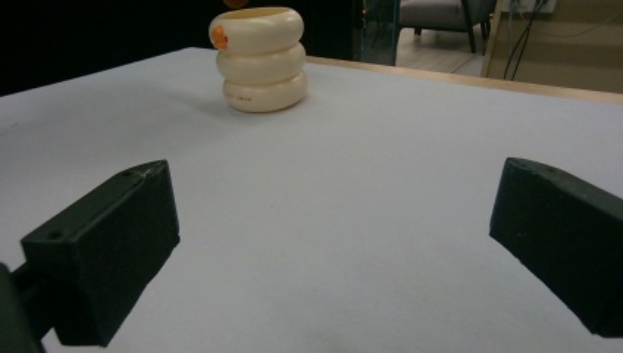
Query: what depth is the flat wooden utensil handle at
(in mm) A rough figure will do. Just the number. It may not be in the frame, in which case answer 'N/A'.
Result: N/A
Query: How far does the camera sit from the point at [494, 287]? (in mm) A rough figure will do. Just the number.
Result: 162
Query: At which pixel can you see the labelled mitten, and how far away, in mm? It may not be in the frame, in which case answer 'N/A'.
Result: N/A
Query: Find a cream holder. Give the pixel, then the depth in mm. It may not be in the frame, in which case answer 'N/A'.
Result: [262, 59], 334 mm
